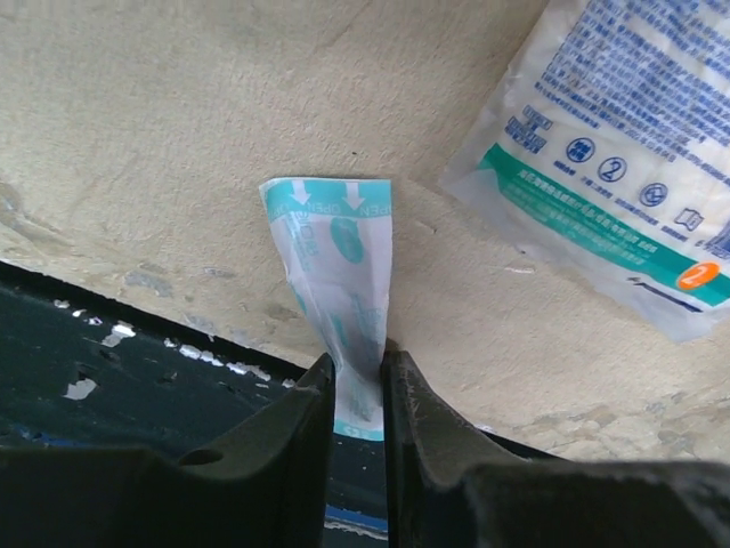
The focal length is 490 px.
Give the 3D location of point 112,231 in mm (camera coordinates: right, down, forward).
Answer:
(-65, -11, 129)

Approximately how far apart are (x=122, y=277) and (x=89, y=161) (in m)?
0.034

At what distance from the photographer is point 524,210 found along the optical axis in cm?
10.6

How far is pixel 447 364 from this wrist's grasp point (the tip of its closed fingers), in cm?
2.6

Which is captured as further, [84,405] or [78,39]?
[84,405]

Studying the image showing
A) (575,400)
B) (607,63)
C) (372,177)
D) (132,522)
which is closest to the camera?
(132,522)

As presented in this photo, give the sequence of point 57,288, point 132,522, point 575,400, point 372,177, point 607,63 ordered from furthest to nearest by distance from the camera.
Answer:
point 575,400, point 57,288, point 372,177, point 607,63, point 132,522

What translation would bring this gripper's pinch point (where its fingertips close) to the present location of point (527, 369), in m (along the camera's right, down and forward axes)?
(0.051, 0.004, 0.006)

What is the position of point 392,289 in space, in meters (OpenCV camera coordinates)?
(0.008, 0.004, 0.137)

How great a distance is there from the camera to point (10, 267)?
0.138 m

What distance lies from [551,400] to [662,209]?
8.3 centimetres

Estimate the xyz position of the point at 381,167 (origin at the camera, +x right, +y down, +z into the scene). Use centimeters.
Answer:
(0.4, -2.5, 11.6)

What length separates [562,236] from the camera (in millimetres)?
108

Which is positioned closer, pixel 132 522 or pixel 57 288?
pixel 132 522

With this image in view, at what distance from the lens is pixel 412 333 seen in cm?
14.7

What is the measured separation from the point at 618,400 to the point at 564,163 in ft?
0.334

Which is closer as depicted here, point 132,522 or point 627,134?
point 132,522

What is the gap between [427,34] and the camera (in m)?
0.099

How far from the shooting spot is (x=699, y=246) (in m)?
0.108

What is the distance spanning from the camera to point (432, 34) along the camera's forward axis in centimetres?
9.9

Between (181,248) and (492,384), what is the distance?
103mm

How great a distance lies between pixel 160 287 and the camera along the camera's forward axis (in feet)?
0.458

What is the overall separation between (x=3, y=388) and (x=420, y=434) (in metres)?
0.146

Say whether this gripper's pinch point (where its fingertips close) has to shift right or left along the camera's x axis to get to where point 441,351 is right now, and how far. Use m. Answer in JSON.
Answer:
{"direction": "right", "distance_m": 0.023}

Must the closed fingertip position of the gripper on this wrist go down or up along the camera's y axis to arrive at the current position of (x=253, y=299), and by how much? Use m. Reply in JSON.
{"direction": "up", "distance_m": 0.019}

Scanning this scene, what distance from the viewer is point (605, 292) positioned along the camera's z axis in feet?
0.442
